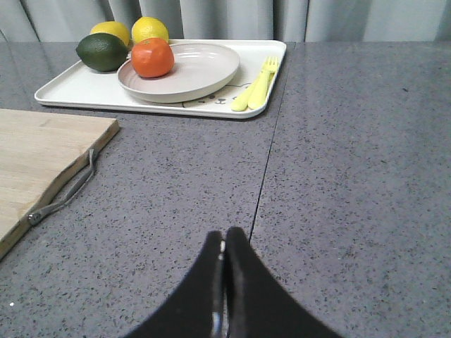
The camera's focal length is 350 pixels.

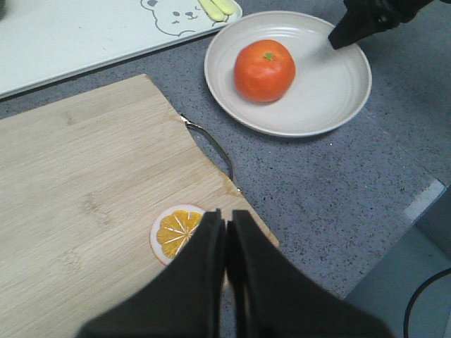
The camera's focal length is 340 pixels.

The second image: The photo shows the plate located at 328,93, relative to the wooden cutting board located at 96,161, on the right.
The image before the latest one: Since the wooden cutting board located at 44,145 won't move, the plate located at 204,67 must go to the left in the image to meet it.
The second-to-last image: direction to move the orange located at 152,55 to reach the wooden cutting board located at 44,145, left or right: left
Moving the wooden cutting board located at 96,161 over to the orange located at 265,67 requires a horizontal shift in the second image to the right.
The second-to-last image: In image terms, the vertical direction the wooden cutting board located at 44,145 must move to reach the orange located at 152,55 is up.
